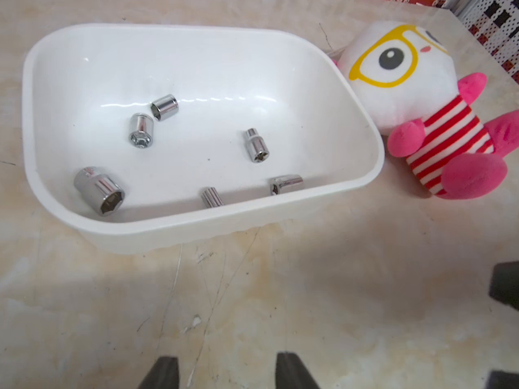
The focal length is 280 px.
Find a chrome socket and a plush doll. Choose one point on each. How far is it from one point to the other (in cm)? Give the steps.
Chrome socket: pixel (103, 193), depth ≈ 19.3 cm
Plush doll: pixel (395, 64), depth ≈ 26.3 cm
Gap in the image plane ≈ 27.4 cm
Depth gap = 26.3 - 19.3 = 7.0 cm
Straight-line distance = √(gap in the image plane² + depth gap²) = √(27.4² + 7.0²) = 28.3 cm
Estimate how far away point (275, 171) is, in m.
0.265
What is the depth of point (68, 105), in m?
0.223
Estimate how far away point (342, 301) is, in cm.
22.3
